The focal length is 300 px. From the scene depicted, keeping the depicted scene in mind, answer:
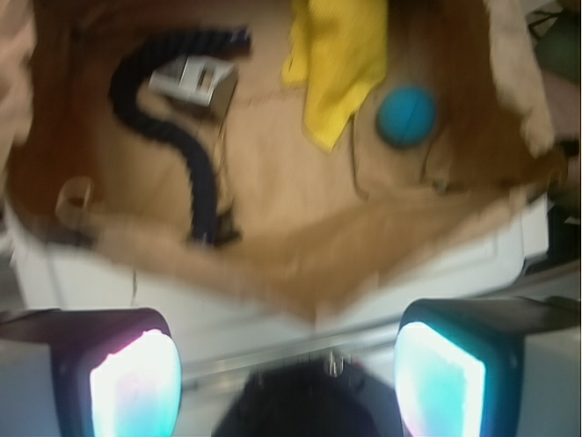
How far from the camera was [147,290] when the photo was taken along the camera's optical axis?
23.9 centimetres

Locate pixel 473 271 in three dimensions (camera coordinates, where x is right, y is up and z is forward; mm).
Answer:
(166, -41, 245)

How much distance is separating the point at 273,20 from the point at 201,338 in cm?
26.1

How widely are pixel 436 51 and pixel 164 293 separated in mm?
288

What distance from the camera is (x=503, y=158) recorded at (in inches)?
6.08

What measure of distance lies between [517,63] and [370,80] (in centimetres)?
11.6

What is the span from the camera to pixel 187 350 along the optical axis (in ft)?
0.784

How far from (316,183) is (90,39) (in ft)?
0.651

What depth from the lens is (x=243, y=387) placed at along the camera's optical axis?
0.784 feet

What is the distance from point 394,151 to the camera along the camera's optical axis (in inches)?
9.45

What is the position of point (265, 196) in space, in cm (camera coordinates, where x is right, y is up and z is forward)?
(-0.8, 2.1, 24.3)

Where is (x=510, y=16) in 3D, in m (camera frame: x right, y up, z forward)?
(0.109, 0.096, 0.123)

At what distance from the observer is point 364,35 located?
0.655 ft

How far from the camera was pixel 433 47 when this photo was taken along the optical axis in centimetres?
22.3

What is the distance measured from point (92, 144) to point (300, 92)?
16.4 cm

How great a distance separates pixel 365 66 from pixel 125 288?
9.93 inches

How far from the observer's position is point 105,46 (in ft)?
0.698

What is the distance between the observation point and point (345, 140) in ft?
0.802
